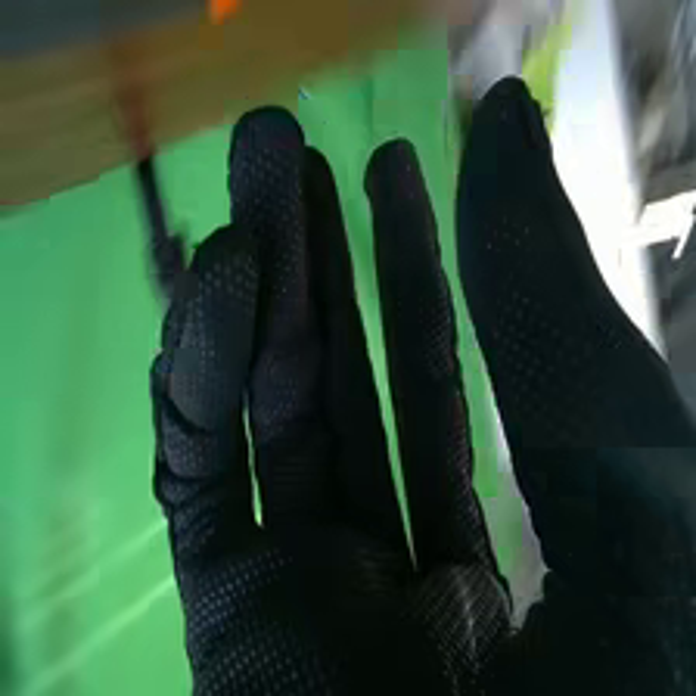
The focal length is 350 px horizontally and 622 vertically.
Of point [48, 486] and point [228, 116], the more distant from the viewpoint is point [48, 486].
The segment joining point [48, 486] and point [160, 194] has a length of 38.1 inches.
Point [57, 654] lies at a distance from point [228, 116] of about 45.0 inches.
